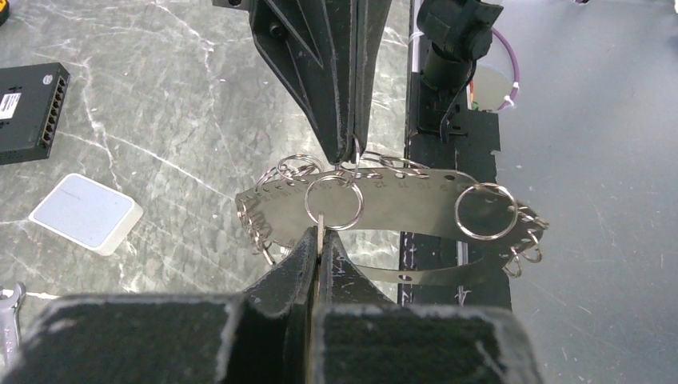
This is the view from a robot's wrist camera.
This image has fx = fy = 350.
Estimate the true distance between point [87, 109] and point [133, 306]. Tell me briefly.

Estimated: 59.2 centimeters.

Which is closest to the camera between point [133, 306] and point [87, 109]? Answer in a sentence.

Point [133, 306] is nearer the lens.

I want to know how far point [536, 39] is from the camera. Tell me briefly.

Looks like 56.5 centimeters.

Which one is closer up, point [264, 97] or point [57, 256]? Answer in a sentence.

Point [57, 256] is closest.

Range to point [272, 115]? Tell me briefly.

49.1 centimeters.

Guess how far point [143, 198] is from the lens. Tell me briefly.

42.8 centimeters, roughly.

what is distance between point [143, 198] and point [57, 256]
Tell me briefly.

Just about 11.0 centimeters.

